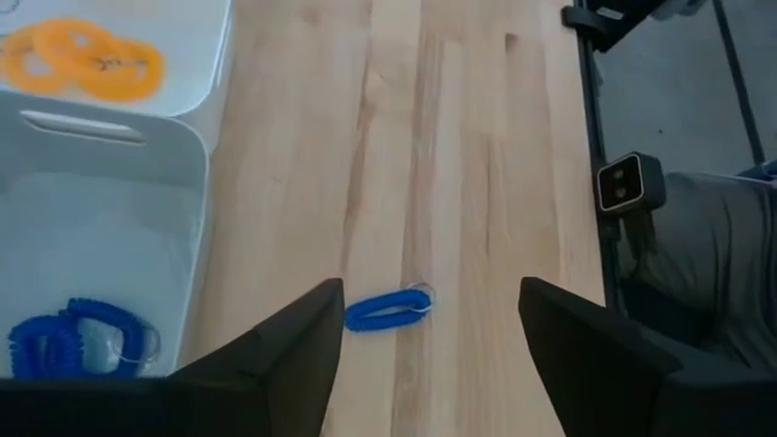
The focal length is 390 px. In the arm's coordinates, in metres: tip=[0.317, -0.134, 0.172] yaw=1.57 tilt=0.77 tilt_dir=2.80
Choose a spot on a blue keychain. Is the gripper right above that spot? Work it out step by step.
Blue keychain: pixel (389, 307)
Going straight down, the gripper lands at: (328, 340)
Offset right in the image ≈ 0.041 m
Offset up in the image ≈ 0.024 m
Image right, in the arm's axes = (cos(yaw), sin(yaw)) = (cos(1.57), sin(1.57)) = (0.001, 1.000)
Image up, in the arm's axes = (-sin(yaw), cos(yaw)) = (-1.000, 0.001)
Move = offset right * image right + offset up * image up = 0.041 * (0.001, 1.000) + 0.024 * (-1.000, 0.001) = (-0.024, 0.041) m
Goal = tip + move = (0.317, -0.134) + (-0.024, 0.041) = (0.293, -0.093) m
Length of the move = sqrt((-0.024)^2 + 0.041^2) = 0.048 m
Lined up (within 0.02 m)? 0.048 >= 0.02, so no
